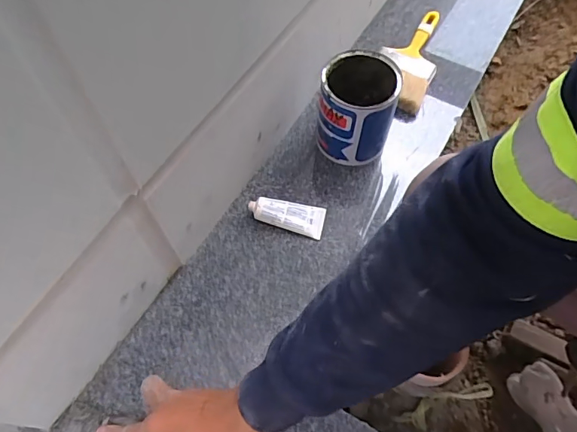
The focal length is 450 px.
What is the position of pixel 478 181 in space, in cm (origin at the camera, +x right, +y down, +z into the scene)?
(11.1, -2.0, 26.1)

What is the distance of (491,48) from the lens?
0.778 meters

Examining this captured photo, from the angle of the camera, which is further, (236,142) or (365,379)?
(236,142)

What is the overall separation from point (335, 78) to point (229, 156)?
20.6 cm

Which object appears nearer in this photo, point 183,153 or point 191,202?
point 183,153

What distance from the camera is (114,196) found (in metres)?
0.388

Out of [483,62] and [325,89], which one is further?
[483,62]

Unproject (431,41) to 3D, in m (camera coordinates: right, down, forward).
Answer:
(0.247, -0.303, 0.776)

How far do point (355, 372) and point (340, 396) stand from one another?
0.025 m

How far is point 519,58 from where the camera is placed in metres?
0.923

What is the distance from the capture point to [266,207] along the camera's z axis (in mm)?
585

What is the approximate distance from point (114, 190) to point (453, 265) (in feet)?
0.914

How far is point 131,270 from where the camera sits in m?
0.477

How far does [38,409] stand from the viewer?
1.474ft

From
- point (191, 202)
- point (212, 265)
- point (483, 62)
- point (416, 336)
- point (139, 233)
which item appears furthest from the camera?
point (483, 62)

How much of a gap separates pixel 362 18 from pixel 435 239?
2.042 feet

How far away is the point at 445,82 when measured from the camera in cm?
72.8

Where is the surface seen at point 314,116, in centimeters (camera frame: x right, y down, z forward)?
(4.1, -15.7, 70.5)

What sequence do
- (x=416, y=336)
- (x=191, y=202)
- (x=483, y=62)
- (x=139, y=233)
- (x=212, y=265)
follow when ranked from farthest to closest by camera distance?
(x=483, y=62) → (x=212, y=265) → (x=191, y=202) → (x=139, y=233) → (x=416, y=336)

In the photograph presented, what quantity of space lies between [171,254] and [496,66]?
0.757 metres

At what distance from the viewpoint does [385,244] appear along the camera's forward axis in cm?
30.8

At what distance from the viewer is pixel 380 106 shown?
0.546 metres

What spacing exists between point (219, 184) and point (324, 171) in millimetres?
156
